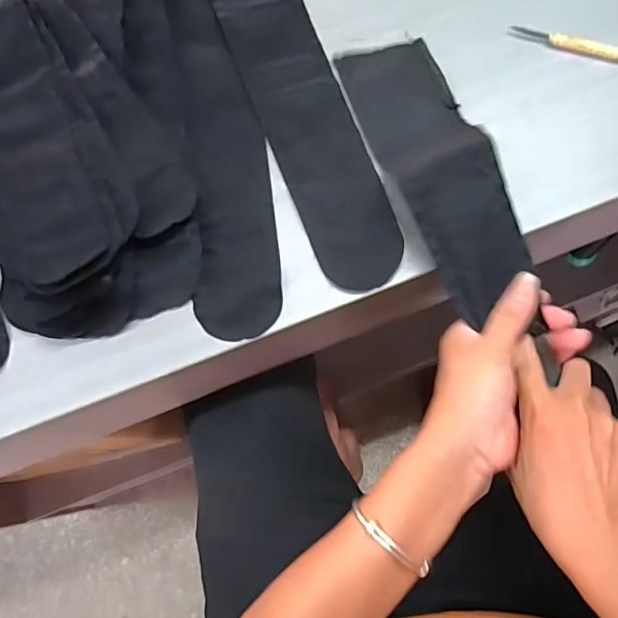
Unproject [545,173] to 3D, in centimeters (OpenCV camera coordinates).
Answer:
(18.9, -10.5, 39.8)

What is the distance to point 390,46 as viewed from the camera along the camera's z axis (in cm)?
43.4

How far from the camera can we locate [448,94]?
41.3cm

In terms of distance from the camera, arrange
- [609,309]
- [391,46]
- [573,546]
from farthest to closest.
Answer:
[609,309]
[391,46]
[573,546]

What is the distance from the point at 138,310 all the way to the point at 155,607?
2.932 ft

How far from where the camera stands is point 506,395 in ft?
1.005

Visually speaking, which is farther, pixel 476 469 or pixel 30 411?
pixel 30 411

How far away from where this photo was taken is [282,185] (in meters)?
0.415

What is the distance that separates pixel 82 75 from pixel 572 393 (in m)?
0.416

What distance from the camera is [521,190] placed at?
1.290 ft

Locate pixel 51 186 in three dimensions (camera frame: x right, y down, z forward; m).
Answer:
(-0.177, -0.082, 0.395)

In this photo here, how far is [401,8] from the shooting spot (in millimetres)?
459

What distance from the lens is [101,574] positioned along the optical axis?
103.1 cm

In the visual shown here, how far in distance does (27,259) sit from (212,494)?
24.5cm

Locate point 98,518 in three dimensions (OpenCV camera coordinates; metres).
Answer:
(-0.428, 0.436, 1.070)

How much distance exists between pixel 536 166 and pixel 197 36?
0.941 ft

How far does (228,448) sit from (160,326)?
149 millimetres

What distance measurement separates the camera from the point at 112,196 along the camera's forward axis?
0.390 metres

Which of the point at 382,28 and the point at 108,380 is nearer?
the point at 108,380

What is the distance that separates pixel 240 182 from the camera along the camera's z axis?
41.4 centimetres

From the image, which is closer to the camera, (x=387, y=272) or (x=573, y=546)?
(x=573, y=546)

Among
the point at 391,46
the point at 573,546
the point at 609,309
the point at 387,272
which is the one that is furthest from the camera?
the point at 609,309

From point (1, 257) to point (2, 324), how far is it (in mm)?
48
